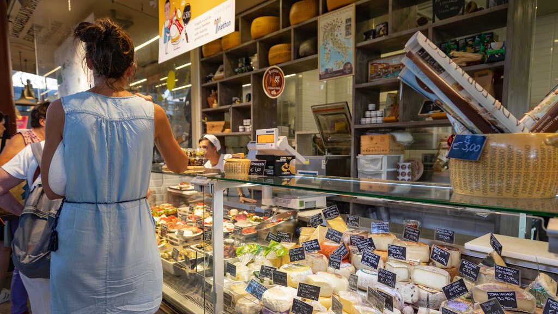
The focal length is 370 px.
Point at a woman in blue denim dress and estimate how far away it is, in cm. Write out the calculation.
Position in the image: (106, 183)
Edges: (103, 311), (106, 18)
Span in the image = √((106 − 103)² + (311 − 18)²) = 293 px
Real span ≈ 119.1 cm
Distance = focal length × real span / span in the image = 370 × 119.1 / 293 = 150.4 cm
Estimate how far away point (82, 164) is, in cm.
146.1
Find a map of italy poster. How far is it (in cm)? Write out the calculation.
Position in the image: (336, 43)
Edges: (333, 77), (340, 8)
Span in the image = √((340 − 333)² + (77 − 8)²) = 69 px
Real span ≈ 80.8 cm
Distance = focal length × real span / span in the image = 370 × 80.8 / 69 = 433.3 cm
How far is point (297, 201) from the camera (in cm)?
236.8
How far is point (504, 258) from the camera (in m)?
1.618
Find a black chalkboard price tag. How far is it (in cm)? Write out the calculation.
Position in the image: (467, 147)
Edges: (447, 153), (485, 142)
Span in the image = √((485 − 447)² + (153 − 142)²) = 40 px
Real span ≈ 12.9 cm
Distance = focal length × real span / span in the image = 370 × 12.9 / 40 = 119.3 cm
